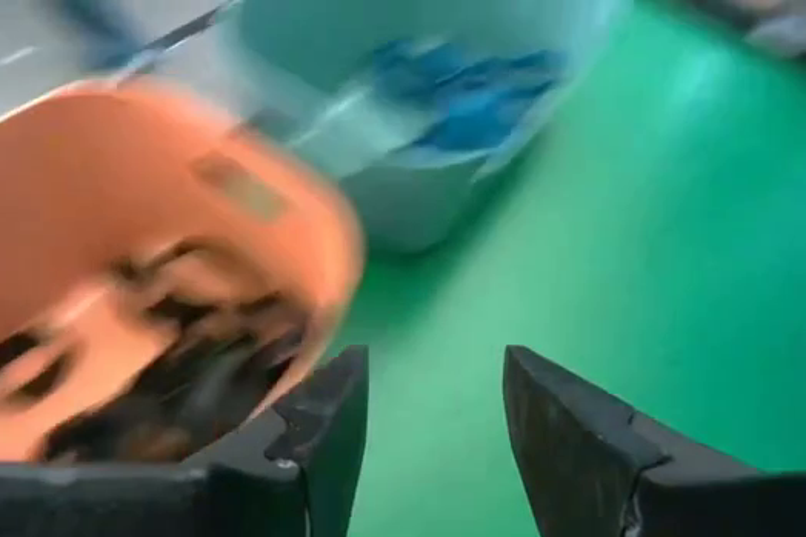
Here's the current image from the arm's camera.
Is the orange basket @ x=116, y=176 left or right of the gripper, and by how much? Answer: Just about 17.2 cm to the left.
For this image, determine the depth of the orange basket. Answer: It's about 28.9 cm away.
